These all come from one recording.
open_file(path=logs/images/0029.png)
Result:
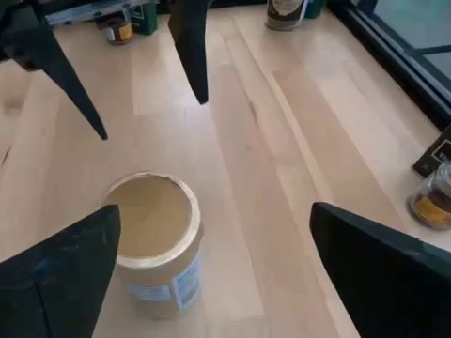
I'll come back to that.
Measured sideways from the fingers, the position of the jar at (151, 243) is 1.0 inches to the left.
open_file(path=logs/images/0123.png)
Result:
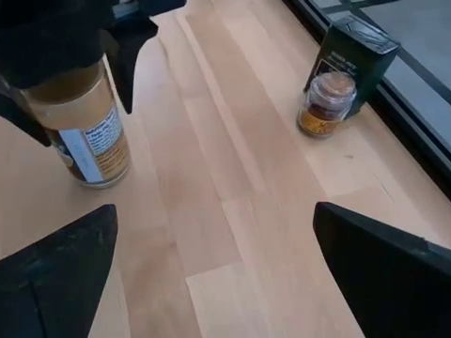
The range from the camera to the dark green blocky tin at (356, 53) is 10.4 inches.
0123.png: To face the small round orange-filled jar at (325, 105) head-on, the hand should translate 4.6 inches to the right and 0.5 inches up.
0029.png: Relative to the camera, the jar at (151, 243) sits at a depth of 6.1 inches.
